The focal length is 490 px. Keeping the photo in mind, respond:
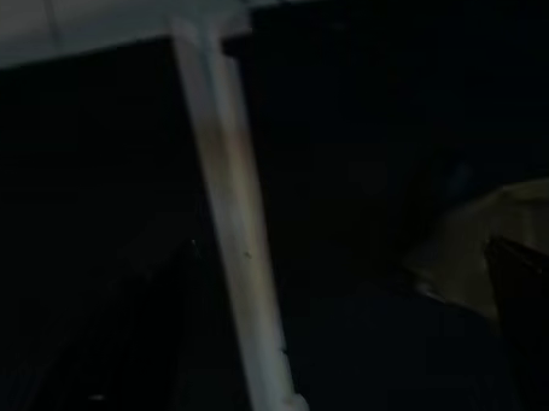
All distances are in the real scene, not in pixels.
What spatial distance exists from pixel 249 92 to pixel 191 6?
12.6cm

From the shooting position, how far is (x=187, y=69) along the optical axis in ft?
2.01

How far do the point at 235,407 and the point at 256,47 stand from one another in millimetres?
473

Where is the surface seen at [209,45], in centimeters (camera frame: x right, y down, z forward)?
(-7.8, -19.5, 60.5)

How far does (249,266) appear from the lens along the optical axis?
2.094 ft

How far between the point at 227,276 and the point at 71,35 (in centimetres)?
36.3

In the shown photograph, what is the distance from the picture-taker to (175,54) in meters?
0.61

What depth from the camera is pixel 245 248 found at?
63.4 cm

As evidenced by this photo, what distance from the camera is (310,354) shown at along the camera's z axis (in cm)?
64.7

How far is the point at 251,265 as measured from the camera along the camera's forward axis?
25.06 inches

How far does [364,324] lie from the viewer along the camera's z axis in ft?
2.05

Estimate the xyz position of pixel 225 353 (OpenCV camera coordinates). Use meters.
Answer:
(-0.065, 0.197, 0.668)

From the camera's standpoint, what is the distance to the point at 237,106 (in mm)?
606

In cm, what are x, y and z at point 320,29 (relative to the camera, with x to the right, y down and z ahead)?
(5.4, -20.9, 58.0)

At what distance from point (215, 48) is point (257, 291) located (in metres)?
0.31

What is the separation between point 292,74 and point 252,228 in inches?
7.70

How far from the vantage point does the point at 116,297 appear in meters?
0.09

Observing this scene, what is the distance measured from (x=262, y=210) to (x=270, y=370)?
0.716ft
